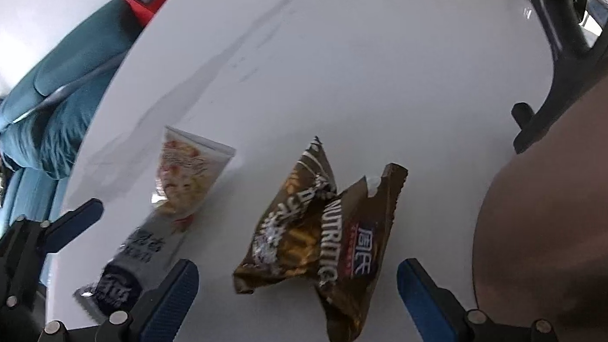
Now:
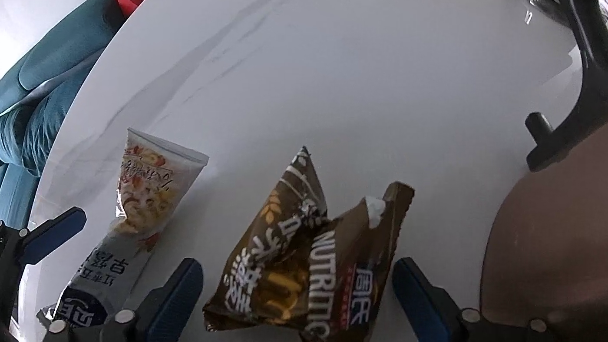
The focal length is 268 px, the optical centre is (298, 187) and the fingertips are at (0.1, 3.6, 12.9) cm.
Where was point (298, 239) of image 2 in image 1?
[313, 208]
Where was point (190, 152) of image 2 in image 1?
[219, 145]
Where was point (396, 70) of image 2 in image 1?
[396, 69]
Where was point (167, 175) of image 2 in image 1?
[201, 164]
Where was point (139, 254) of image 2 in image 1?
[174, 234]
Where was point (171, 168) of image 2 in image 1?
[204, 159]
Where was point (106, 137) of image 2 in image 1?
[137, 135]
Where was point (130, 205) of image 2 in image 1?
[170, 190]
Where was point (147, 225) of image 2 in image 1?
[185, 206]
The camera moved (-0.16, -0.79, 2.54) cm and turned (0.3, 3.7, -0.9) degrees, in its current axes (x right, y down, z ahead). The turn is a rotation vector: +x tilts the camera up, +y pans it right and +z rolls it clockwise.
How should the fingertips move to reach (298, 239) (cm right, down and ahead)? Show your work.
Same point in image 1: (313, 208)
Lens distortion: small
Without the rotation = (313, 208) rotated by (-0.3, -3.7, 0.9) degrees = (295, 209)
Shift in y = 209 − 239 = -30 px
Pixels from centre = 209 − 187 = 22 px
Depth = (focal length × move down − pixels from centre × move ahead) / shift = (268 × (-0.79) − 22 × 2.54) / (-30) = (-211.72 − 55.88) / (-30) = -267.6 / (-30) = 8.9 cm
Right of the camera = (x − centre x) × depth / focal length = (298 − 298) × 8.9 / 268 = 0.0 cm
Down from the camera = (y − centre y) × depth / focal length = (239 − 187) × 8.9 / 268 = 1.7 cm
Offset = (right, down, depth) − fingertips = (0.0, 1.7, 8.9) − (0.1, 3.6, 12.9) = (-0.1, -1.9, -4.0) cm
Would closing now pinch that exact spot? no
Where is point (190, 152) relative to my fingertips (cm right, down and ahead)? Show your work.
Same point in image 1: (219, 145)
Lens distortion: too large to triangulate
Depth ≈ 14.0 cm
Right of the camera ≈ -6.1 cm
Down from the camera ≈ -2.0 cm
Offset = (right, down, depth) − fingertips = (-6.1, -2.0, 14.0) − (0.1, 3.6, 12.9) = (-6.2, -5.6, 1.1) cm
Would closing now pinch that exact spot? no
